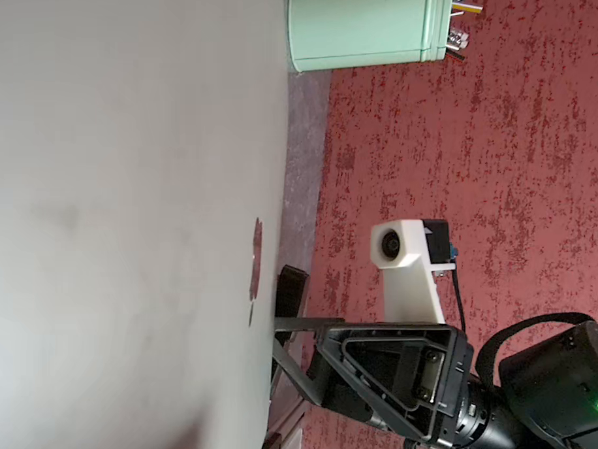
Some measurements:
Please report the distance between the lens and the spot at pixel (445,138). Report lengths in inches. 32.1 in, roughly.
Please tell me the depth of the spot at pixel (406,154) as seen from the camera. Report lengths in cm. I'd say 82.5 cm.
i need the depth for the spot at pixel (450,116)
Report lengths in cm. The spot at pixel (450,116) sits about 81.8 cm away.
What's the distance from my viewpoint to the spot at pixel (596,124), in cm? Maybe 77.7 cm.
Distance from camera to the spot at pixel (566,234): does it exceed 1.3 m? No
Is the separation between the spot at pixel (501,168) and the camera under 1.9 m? Yes
